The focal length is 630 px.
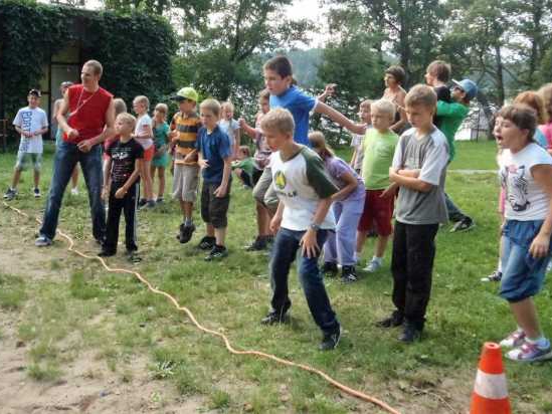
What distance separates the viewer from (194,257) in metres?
6.65

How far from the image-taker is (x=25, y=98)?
19208 millimetres

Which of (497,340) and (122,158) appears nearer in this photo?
(497,340)

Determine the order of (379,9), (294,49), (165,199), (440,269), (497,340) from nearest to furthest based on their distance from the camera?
1. (497,340)
2. (440,269)
3. (165,199)
4. (294,49)
5. (379,9)

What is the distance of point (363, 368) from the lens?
3.87 metres

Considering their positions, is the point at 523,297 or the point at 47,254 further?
the point at 47,254

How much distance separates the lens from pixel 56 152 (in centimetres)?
695

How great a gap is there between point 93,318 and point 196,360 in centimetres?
119

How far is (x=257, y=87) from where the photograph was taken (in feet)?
83.6

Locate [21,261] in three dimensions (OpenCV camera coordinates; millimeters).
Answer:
(-2552, 550, 6314)

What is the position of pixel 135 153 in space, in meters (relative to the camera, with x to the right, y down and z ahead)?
(-1.46, -0.56, 6.55)

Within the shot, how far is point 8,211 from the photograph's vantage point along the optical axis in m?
8.77

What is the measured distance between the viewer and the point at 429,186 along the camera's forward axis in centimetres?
410

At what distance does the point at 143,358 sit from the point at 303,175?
5.09 ft

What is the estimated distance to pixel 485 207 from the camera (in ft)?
29.7

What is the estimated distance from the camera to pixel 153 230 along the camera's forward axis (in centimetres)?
798

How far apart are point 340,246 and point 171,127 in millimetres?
5354

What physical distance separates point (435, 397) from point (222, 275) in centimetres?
276

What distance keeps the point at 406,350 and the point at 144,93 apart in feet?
60.1

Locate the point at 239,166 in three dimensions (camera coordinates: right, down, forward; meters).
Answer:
(-0.42, -0.48, 7.39)

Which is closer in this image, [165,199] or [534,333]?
[534,333]

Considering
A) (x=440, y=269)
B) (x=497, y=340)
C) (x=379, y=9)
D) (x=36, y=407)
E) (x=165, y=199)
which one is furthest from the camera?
(x=379, y=9)

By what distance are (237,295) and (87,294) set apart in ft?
4.08
